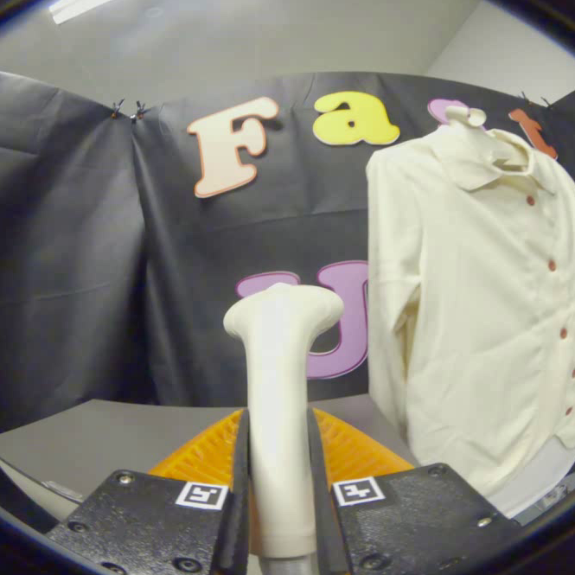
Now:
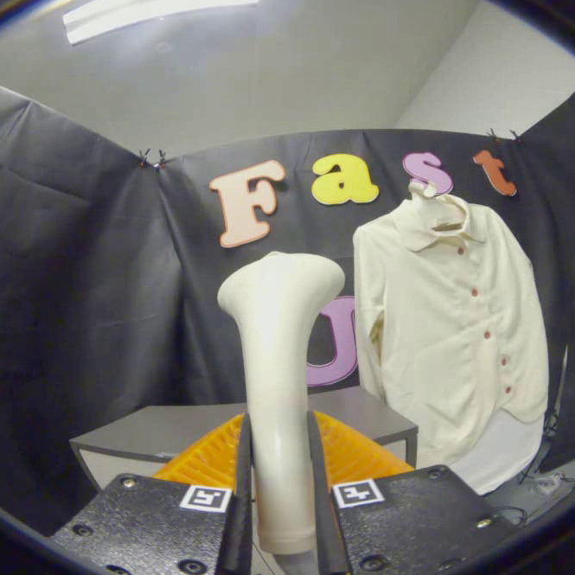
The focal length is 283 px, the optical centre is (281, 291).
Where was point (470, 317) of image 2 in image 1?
[547, 304]
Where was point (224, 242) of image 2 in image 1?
[199, 191]
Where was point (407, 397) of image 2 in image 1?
[442, 433]
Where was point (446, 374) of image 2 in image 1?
[505, 395]
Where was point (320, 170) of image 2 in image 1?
[324, 108]
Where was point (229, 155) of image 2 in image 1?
[215, 97]
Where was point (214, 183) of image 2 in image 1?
[192, 126]
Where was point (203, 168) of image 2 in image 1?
[183, 113]
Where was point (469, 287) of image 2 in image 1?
[545, 256]
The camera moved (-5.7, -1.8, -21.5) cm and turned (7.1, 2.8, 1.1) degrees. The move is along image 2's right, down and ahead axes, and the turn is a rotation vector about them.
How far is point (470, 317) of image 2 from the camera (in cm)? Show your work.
Match in image 1: (547, 304)
Lens distortion: too large to triangulate
Depth by eye ≈ 46.0 cm
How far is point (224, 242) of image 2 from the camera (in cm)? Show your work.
Match in image 1: (199, 191)
Lens distortion: too large to triangulate
Depth by eye ≈ 89.0 cm
